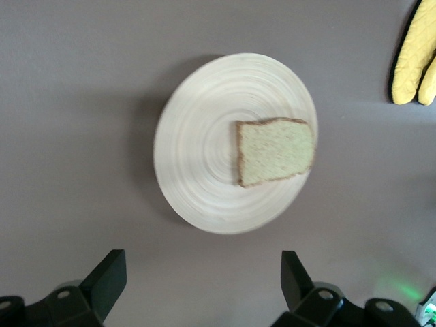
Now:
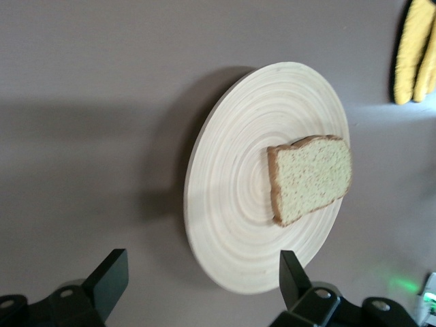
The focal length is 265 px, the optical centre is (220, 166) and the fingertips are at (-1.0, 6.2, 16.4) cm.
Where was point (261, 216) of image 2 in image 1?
[227, 175]
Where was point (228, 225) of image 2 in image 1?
[195, 175]
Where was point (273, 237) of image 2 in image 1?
[237, 195]
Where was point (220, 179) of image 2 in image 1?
[189, 139]
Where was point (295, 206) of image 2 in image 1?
[255, 172]
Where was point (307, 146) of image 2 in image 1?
[271, 124]
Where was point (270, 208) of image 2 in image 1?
[236, 171]
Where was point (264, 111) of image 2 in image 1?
[233, 91]
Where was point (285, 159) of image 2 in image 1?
[247, 132]
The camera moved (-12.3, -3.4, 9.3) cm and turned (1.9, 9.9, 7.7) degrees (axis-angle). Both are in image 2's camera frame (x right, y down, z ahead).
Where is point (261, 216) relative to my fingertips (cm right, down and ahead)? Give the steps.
Same point in image 1: (227, 175)
Lens distortion: small
With the camera's turn undone = (227, 175) rotated by (-1.9, -9.9, -7.7) degrees = (183, 186)
Disparity in x = 183 - 261 = -78 px
Pixels from centre = 183 - 220 = -37 px
Depth = (focal length * move right - pixels from centre * move ahead) / disparity = (265 * (-12.3) - (-37) * 9.3) / (-78) = (-3259.5 - (-344.1)) / (-78) = -2915.4 / (-78) = 37.4 cm
Right of the camera = (x - centre x) * depth / focal length = (261 - 220) * 37.4 / 265 = 5.8 cm
Down from the camera = (y - centre y) * depth / focal length = (216 - 166) * 37.4 / 265 = 7.1 cm
From the fingertips = (right, down, depth) - fingertips = (5.8, 7.1, 37.4) - (-1.0, 6.2, 16.4) = (6.8, 0.9, 21.0) cm
Between the fingers? no
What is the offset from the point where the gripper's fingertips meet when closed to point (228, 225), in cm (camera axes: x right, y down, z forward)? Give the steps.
Same point in image 1: (195, 175)
Lens distortion: small
With the camera's turn undone = (195, 175) rotated by (-1.9, -9.9, -7.7) degrees = (150, 191)
Disparity in x = 150 - 228 = -78 px
Pixels from centre = 150 - 220 = -70 px
Depth = (focal length * move right - pixels from centre * move ahead) / disparity = (265 * (-12.3) - (-70) * 9.3) / (-78) = (-3259.5 - (-651)) / (-78) = -2608.5 / (-78) = 33.4 cm
Right of the camera = (x - centre x) * depth / focal length = (228 - 220) * 33.4 / 265 = 1.0 cm
Down from the camera = (y - centre y) * depth / focal length = (225 - 166) * 33.4 / 265 = 7.4 cm
From the fingertips = (right, down, depth) - fingertips = (1.0, 7.4, 33.4) - (-1.0, 6.2, 16.4) = (2.0, 1.2, 17.0) cm
Between the fingers? no
